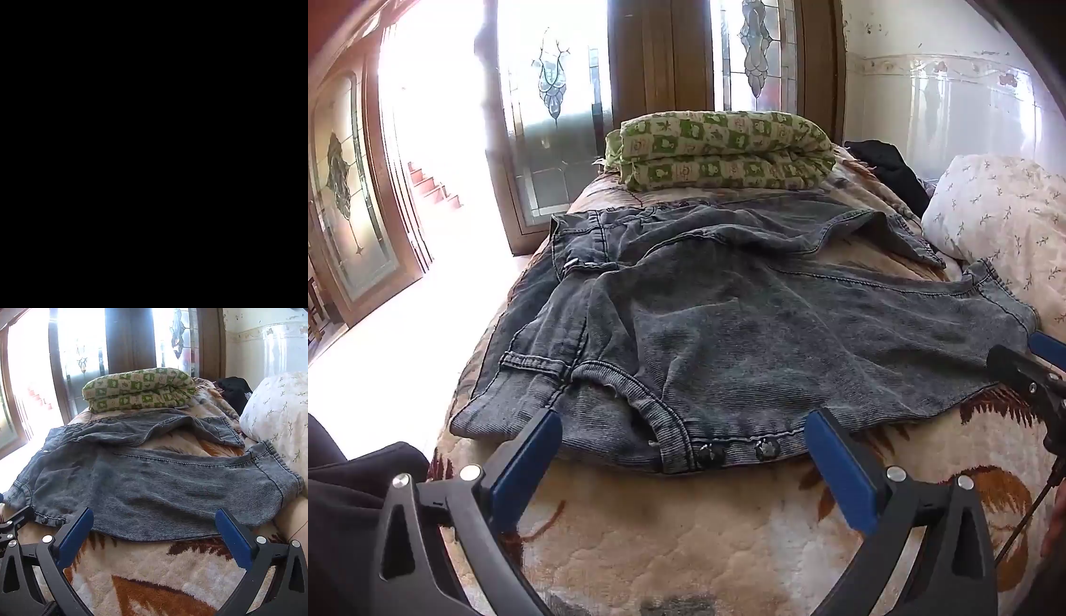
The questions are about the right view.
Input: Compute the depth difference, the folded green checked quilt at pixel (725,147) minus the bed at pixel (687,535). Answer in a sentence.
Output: In this image, the folded green checked quilt at pixel (725,147) is behind the bed at pixel (687,535) by roughly 34.5 cm.
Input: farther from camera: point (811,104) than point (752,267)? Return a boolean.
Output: true
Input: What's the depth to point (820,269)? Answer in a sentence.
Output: Seen from the camera, point (820,269) lies at a depth of 29.7 cm.
